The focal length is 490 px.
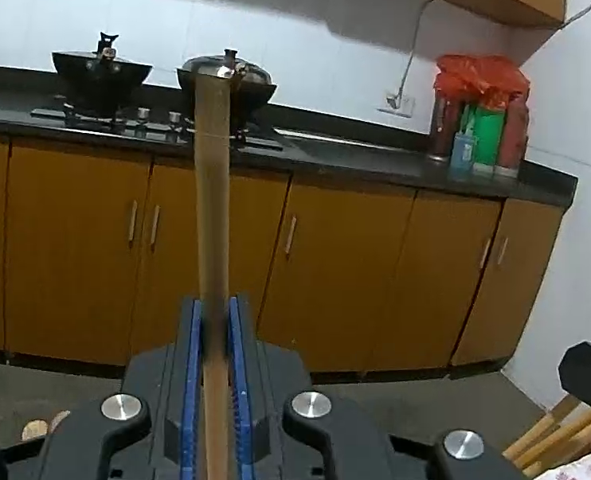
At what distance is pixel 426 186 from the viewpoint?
1511mm

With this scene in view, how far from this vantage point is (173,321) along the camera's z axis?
1.407 meters

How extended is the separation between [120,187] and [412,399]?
1245 mm

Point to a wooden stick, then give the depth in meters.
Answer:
(213, 188), 0.097 meters

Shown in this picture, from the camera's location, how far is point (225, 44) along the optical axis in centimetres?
170.7

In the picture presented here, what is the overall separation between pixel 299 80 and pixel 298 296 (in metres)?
0.857

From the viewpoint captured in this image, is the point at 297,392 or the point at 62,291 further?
the point at 62,291

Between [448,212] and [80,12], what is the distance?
1.460 m

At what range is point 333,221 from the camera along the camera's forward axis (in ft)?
4.759

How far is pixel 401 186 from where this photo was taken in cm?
148.4

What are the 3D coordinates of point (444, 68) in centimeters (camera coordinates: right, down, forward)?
(66.7, -71.8, 197.2)

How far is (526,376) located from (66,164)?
6.253 ft

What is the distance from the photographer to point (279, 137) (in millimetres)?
1639

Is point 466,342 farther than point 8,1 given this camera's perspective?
Yes

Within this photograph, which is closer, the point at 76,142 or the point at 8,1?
the point at 76,142

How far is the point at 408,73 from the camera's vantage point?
1.980m

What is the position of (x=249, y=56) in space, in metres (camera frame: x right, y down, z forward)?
(-0.161, -0.685, 1.751)

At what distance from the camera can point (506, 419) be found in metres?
1.661
